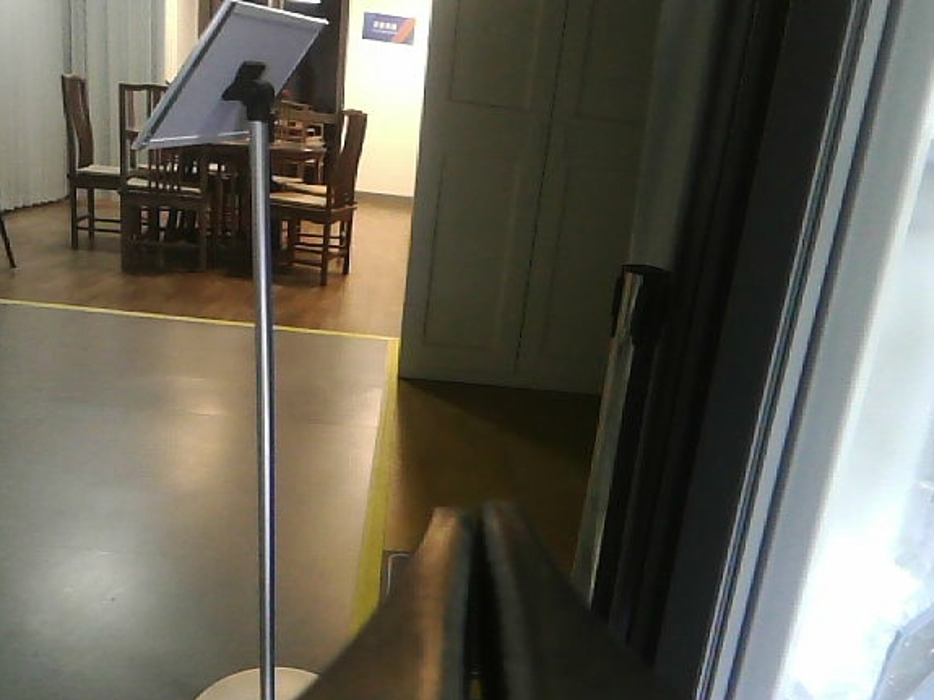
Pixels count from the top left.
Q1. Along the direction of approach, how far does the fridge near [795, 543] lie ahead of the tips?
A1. Roughly 31.9 cm ahead of the tips.

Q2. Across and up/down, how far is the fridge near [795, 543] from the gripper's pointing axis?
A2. Shift 20.6 cm to the right and 22.2 cm down.

